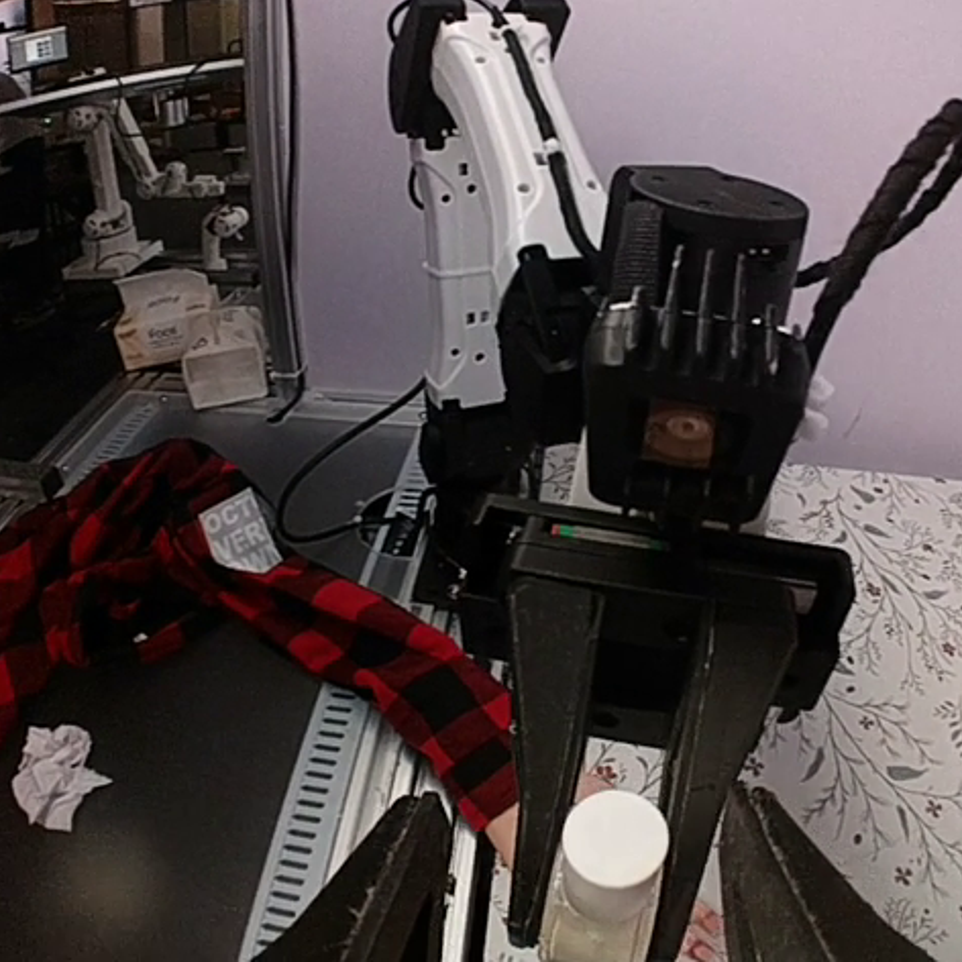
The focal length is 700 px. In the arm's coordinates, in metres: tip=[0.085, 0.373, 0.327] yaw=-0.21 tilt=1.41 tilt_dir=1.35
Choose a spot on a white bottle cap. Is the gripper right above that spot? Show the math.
White bottle cap: pixel (616, 830)
Going straight down, the gripper lands at: (580, 824)
Gap right in the image ≈ 0.006 m
Gap up in the image ≈ -0.002 m
Image right, in the arm's axes = (cos(yaw), sin(yaw)) = (cos(-0.21), sin(-0.21)) = (0.978, -0.208)
Image up, in the arm's axes = (-sin(yaw), cos(yaw)) = (0.208, 0.978)
Move = gap right × image right + gap up × image up = 0.006 × (0.978, -0.208) + (-0.002) × (0.208, 0.978) = (0.005, -0.003) m
Target = tip + move = (0.085, 0.373) + (0.005, -0.003) = (0.090, 0.370) m
Distance to move = √(0.005² + (-0.003)²) = 0.006 m
Lined up (within 0.02 m)? 0.006 < 0.02, so yes
